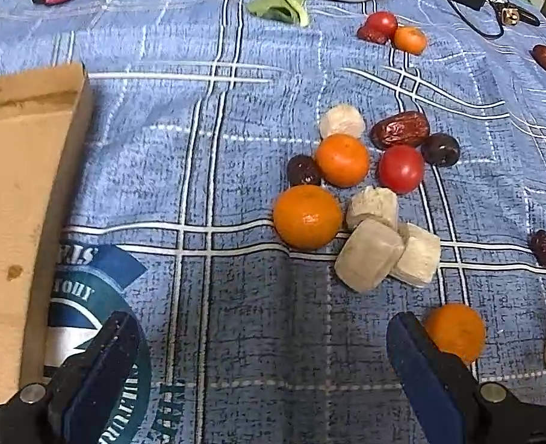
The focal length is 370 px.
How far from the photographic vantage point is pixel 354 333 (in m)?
0.182

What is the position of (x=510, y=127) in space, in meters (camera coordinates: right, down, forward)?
(0.206, -0.080, 0.266)

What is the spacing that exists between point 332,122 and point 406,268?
10.4 centimetres

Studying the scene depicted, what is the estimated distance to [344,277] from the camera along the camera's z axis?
18.1 centimetres

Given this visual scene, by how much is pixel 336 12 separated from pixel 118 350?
0.382m

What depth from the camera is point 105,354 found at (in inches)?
3.34

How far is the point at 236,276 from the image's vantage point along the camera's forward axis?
0.191m

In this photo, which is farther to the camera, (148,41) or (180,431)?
(148,41)

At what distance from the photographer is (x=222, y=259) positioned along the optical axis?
0.196 m

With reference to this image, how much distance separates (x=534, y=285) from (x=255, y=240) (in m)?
0.188

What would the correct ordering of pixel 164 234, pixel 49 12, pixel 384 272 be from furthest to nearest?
1. pixel 49 12
2. pixel 164 234
3. pixel 384 272

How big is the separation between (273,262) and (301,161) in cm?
6.5

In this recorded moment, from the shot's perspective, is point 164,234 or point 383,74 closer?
point 164,234

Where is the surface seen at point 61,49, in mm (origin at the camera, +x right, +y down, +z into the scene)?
(-195, -159, 276)

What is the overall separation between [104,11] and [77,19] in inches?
1.24

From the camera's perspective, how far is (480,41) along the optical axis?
0.339 m

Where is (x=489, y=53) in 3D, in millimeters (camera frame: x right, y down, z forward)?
(230, -175, 313)

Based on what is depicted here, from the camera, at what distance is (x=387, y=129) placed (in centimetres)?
23.6

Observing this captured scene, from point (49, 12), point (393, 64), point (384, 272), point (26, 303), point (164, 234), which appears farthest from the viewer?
point (49, 12)

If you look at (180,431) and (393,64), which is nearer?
(180,431)

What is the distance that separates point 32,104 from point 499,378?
37.4 centimetres

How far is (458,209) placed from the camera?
229 millimetres

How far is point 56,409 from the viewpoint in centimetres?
6.4
